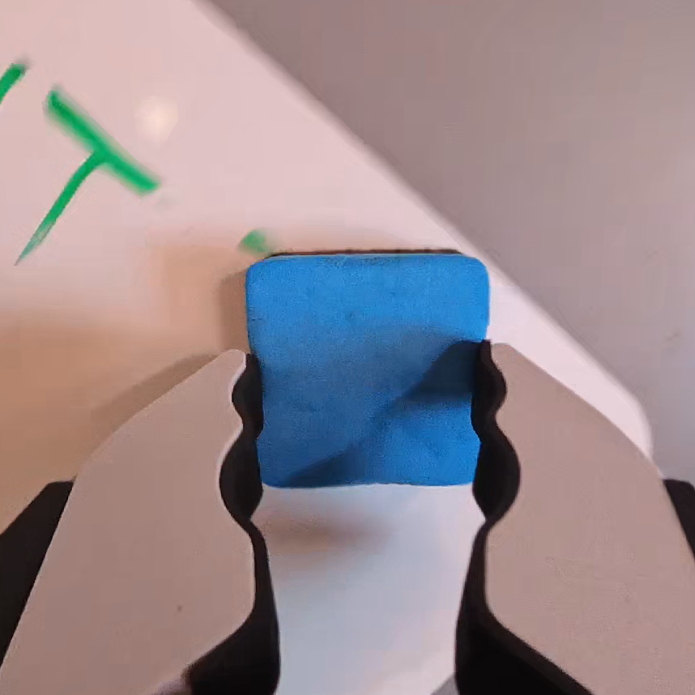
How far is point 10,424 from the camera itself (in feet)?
0.53

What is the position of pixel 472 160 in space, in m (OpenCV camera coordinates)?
(0.029, -0.042, 0.152)

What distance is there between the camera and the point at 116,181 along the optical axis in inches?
6.05

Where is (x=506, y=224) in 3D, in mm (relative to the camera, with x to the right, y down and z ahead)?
(37, -28, 153)

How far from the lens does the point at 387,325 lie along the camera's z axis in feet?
0.44

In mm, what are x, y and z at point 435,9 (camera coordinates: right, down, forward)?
(19, -72, 147)

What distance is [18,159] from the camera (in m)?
0.15

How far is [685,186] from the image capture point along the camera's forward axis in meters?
0.15

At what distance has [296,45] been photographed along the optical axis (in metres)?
0.15

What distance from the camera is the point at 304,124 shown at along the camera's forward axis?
151mm

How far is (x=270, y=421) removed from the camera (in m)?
0.14

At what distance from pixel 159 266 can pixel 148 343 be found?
1.8 cm

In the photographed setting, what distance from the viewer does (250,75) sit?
0.15 meters
